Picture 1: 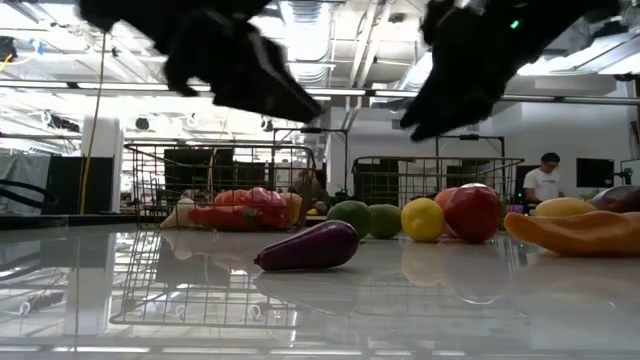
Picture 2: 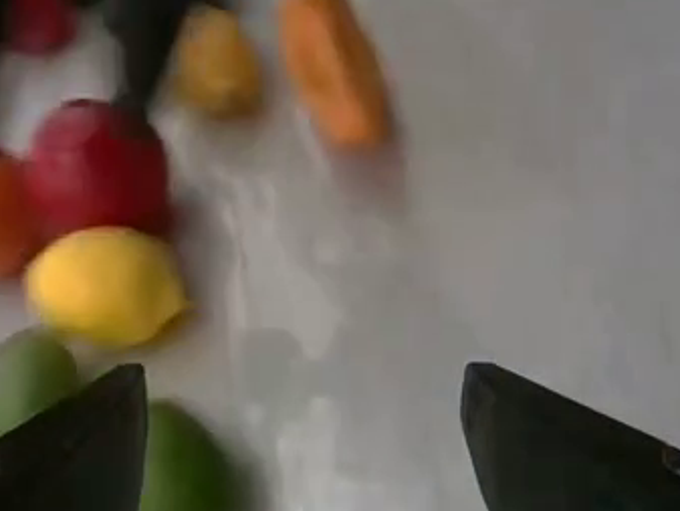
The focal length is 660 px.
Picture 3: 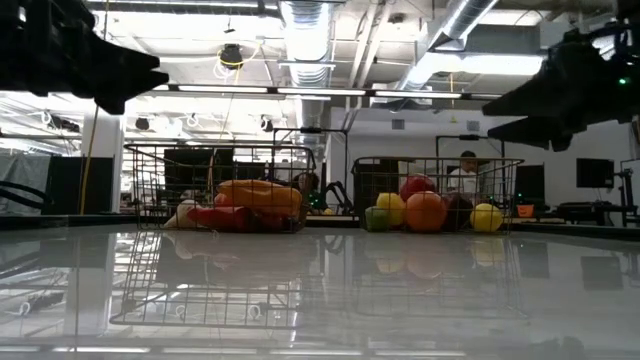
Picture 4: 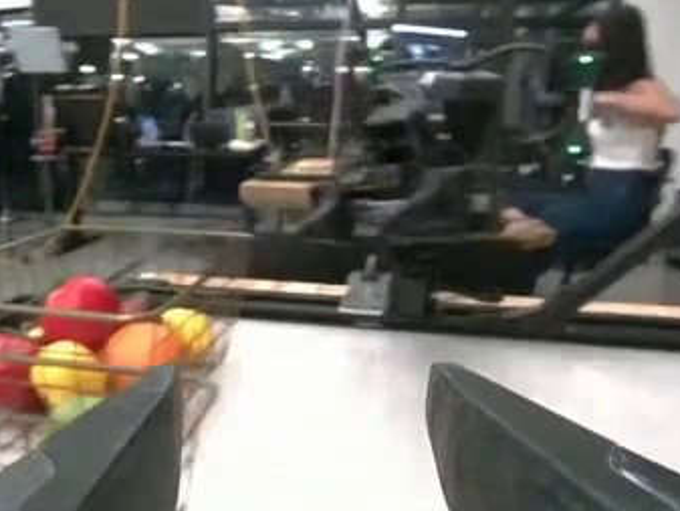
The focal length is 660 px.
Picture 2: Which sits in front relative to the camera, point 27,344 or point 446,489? point 446,489
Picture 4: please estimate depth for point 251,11 180.4 inches
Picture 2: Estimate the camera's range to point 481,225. 10.5 inches
